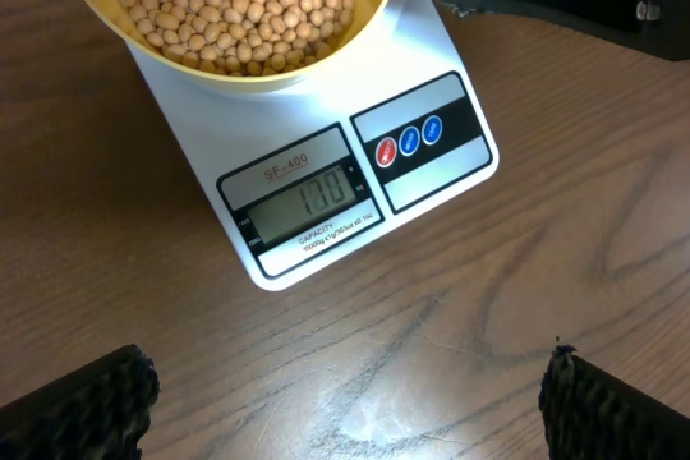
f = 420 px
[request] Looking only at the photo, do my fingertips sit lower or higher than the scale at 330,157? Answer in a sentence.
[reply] The fingertips are lower in the photo.
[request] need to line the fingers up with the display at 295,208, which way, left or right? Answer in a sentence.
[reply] With respect to the fingers, the display at 295,208 is located on the left.
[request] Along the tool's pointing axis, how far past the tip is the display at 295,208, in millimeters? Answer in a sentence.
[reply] Along the tool axis, the display at 295,208 sits beyond the tool tip by 117mm.
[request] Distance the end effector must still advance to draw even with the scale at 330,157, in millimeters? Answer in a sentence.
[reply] The approach-axis offset between the TCP and the scale at 330,157 is 131mm.
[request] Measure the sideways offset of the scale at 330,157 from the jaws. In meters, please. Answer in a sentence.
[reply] The left/right gap between the gripper fingers and the scale at 330,157 measures 0.012m left.
